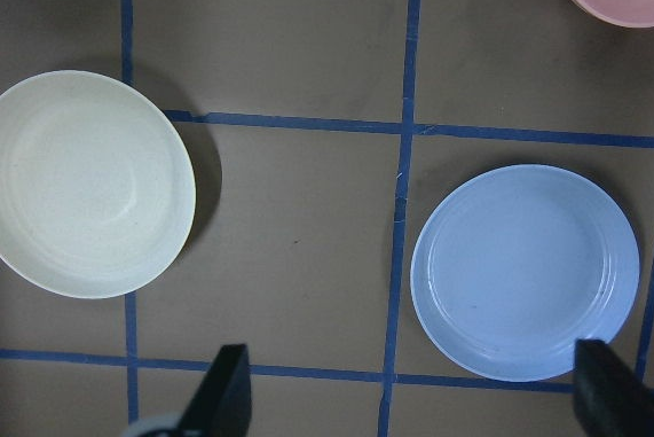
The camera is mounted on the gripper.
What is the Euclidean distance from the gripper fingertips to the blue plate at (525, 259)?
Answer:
35.4 cm
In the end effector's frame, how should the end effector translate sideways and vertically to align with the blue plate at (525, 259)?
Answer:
13.0 cm right / 6.8 cm down
